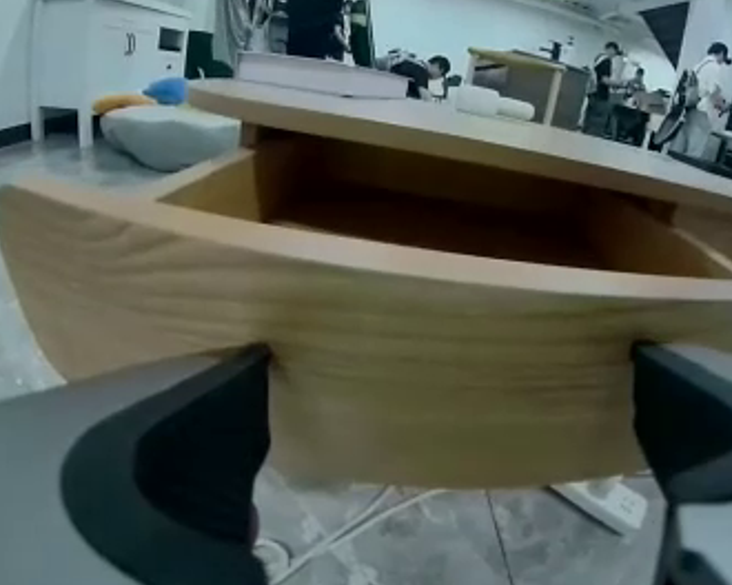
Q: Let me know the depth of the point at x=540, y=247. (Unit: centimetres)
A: 29.1cm.
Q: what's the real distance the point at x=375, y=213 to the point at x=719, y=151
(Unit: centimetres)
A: 441.4cm.
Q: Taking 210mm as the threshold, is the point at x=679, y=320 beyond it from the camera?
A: No.
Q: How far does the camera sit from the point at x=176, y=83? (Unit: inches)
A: 63.5in.
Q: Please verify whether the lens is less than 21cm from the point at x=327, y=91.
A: No.
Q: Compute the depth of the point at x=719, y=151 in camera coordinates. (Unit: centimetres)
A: 216.8cm.
